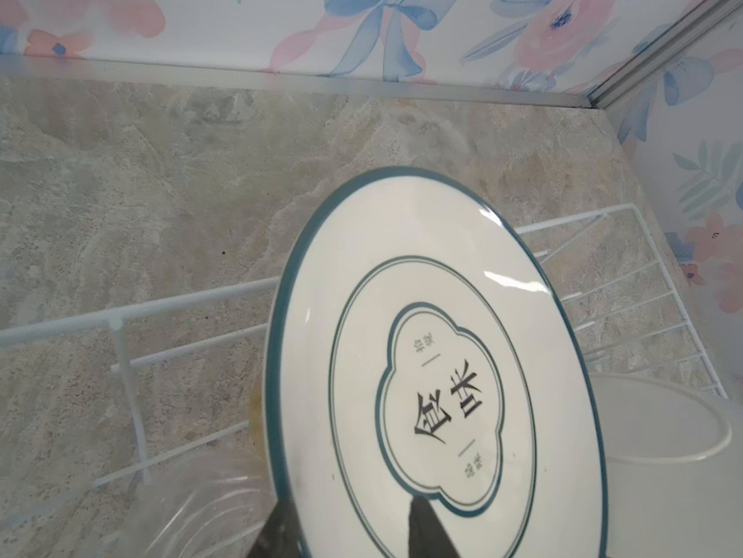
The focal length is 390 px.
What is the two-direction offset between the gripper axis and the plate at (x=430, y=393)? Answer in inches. It's 1.4 in right and 1.0 in down.
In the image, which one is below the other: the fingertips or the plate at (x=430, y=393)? In the image, the fingertips are below the plate at (x=430, y=393).
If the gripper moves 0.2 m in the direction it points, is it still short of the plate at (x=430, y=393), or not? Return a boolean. false
